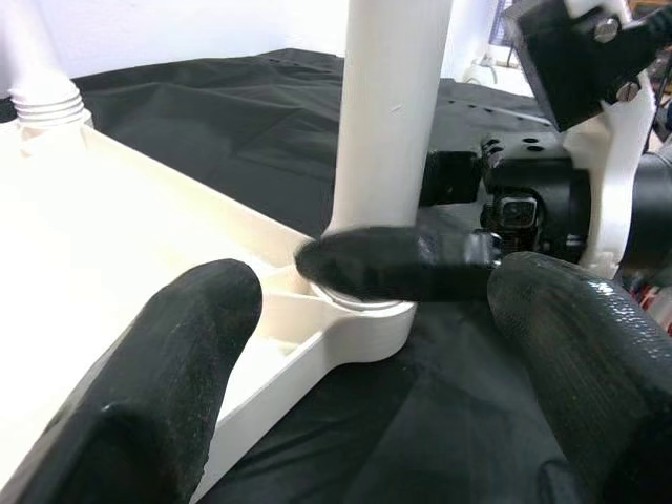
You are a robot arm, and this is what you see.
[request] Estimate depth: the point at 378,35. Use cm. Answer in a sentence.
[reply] The distance between the lens and the point at 378,35 is 14.1 centimeters.
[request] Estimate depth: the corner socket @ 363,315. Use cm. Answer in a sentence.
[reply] The distance between the lens and the corner socket @ 363,315 is 16.3 centimeters.
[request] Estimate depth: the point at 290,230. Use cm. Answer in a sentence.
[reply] The distance between the lens and the point at 290,230 is 21.0 centimeters.
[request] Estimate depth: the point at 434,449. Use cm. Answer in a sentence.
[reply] The distance between the lens and the point at 434,449 is 16.1 centimeters.
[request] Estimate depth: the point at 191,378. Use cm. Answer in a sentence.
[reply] The distance between the lens and the point at 191,378 is 6.4 centimeters.
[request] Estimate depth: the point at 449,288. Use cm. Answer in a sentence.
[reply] The distance between the lens and the point at 449,288 is 14.3 centimeters.
